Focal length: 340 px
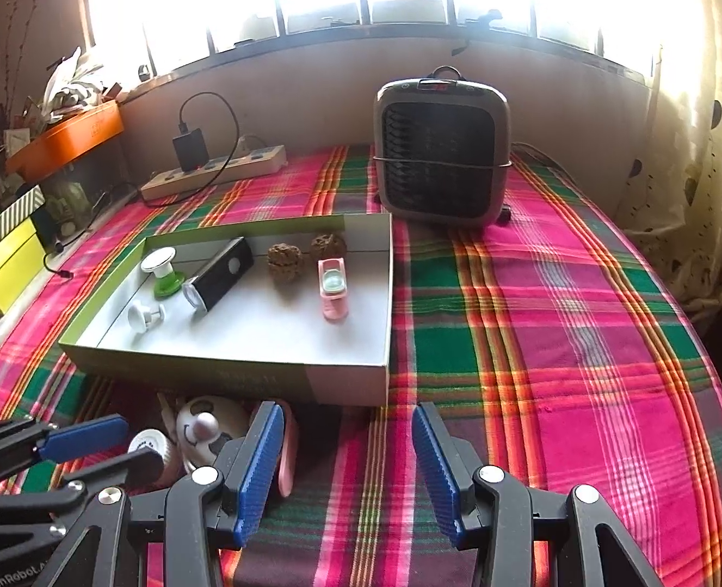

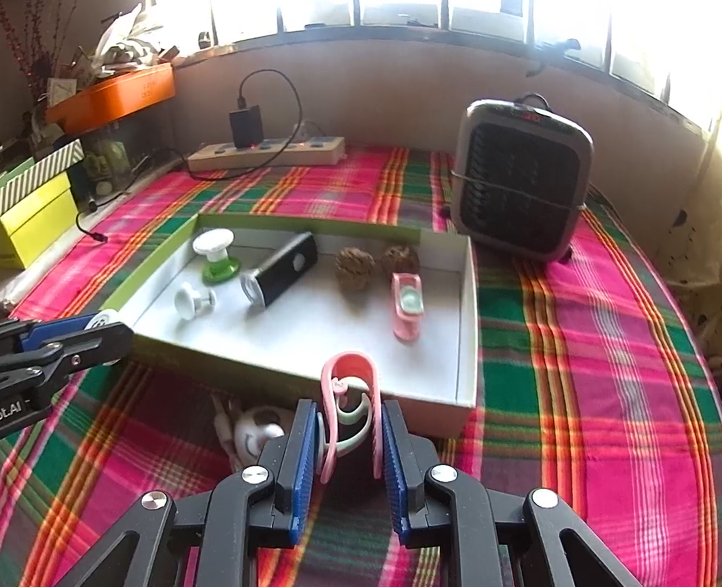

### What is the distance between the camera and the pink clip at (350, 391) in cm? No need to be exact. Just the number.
12

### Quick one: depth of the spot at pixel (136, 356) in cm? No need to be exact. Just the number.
19

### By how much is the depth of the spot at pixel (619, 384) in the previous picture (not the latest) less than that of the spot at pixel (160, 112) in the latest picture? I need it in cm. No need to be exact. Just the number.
35

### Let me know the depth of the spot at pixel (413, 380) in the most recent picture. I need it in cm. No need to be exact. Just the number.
19

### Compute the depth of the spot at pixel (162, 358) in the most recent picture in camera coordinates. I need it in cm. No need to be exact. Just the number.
17

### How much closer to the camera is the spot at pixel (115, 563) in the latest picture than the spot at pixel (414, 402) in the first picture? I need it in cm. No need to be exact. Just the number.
13

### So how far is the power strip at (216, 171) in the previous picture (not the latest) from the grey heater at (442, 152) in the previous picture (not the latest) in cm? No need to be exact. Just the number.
36

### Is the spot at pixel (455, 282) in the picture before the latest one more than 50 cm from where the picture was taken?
No

